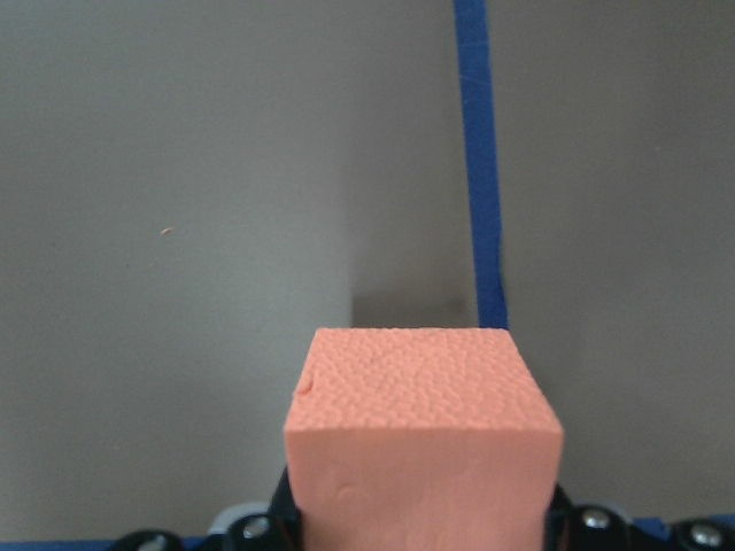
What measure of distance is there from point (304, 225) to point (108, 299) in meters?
0.079

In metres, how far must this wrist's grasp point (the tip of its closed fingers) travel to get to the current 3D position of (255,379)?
0.068

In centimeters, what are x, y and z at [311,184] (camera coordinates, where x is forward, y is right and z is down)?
(17.9, -2.1, -3.0)

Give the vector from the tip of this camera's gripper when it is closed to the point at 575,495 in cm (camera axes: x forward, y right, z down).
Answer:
(3.2, 6.2, 2.1)

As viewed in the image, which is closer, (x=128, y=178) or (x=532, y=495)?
(x=532, y=495)

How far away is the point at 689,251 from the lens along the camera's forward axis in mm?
172

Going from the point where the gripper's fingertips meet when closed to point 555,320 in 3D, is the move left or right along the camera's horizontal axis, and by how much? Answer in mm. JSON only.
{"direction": "right", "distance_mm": 51}

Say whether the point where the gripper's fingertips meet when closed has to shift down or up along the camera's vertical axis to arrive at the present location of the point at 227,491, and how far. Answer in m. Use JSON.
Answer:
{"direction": "down", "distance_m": 0.025}

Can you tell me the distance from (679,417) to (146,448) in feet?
0.641

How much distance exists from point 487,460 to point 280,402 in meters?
0.103

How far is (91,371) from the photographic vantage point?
0.200 m

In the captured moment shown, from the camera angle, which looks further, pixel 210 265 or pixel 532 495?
pixel 210 265

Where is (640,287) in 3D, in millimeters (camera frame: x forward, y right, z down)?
(175, 88, 5)

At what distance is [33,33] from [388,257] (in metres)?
0.142

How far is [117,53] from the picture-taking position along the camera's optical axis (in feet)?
0.580

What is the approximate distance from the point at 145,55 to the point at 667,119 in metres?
0.170

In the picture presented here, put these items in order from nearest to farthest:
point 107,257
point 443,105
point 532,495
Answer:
1. point 532,495
2. point 443,105
3. point 107,257

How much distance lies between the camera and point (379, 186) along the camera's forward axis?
0.177 m

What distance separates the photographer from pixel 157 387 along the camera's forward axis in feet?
0.653

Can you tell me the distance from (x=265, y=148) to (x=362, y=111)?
35 millimetres

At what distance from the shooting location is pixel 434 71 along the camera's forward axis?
0.168 meters

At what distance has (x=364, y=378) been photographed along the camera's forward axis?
0.420 ft

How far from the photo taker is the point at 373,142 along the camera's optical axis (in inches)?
6.87

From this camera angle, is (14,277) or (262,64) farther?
(14,277)

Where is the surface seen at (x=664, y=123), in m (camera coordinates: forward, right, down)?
(0.165, 0.090, -0.046)

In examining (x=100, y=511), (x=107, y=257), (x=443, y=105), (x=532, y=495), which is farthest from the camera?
(x=100, y=511)

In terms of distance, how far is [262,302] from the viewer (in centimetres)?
18.8
